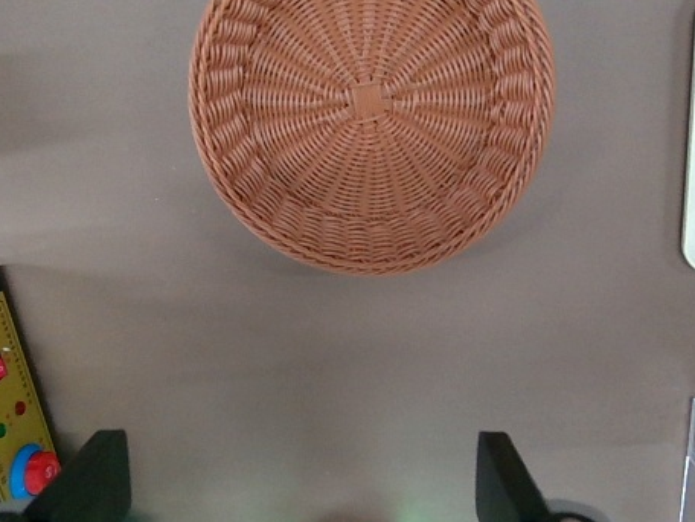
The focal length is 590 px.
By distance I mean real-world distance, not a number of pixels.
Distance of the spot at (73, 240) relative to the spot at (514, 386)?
47.5 cm.
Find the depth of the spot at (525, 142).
48.2 cm.
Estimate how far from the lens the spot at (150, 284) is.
59.7 cm.
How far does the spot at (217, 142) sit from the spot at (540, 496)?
42.7 cm.
